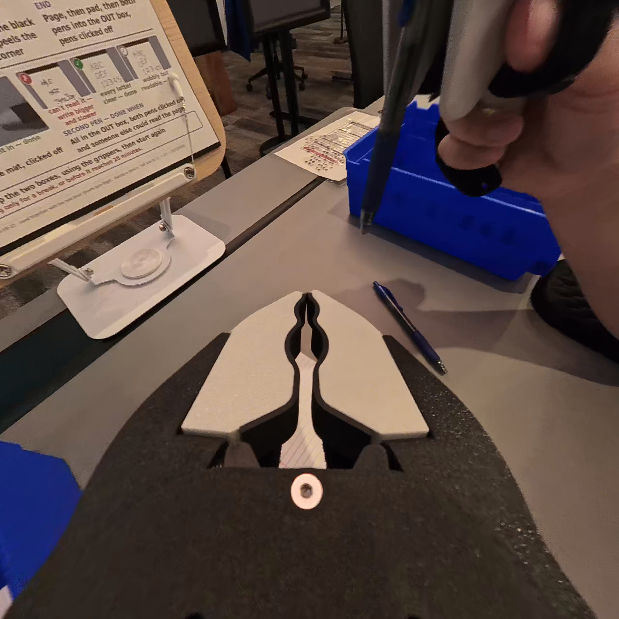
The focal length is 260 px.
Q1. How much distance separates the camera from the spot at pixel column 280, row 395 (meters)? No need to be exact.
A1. About 0.07 meters from the camera.

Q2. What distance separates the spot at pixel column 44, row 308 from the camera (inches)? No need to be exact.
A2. The depth is 15 inches.

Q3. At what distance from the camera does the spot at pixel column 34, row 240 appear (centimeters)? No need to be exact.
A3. The camera is 24 centimeters from the spot at pixel column 34, row 240.

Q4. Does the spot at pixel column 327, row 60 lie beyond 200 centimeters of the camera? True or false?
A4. True

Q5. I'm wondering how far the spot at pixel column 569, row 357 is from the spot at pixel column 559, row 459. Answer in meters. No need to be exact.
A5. Estimated: 0.11 meters.

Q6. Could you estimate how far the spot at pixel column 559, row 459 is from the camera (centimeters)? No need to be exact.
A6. Around 23 centimeters.

